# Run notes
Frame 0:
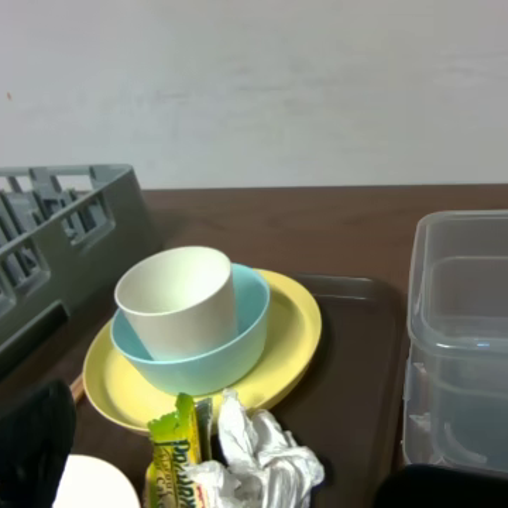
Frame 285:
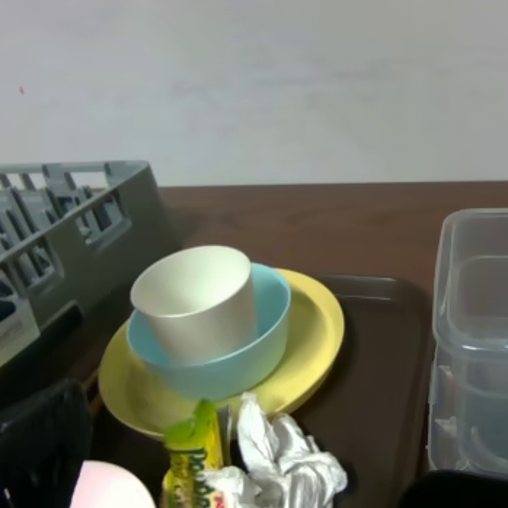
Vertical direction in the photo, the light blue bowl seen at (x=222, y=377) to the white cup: up.
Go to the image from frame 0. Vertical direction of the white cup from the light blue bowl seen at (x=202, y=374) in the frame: up
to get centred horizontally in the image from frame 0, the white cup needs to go right.
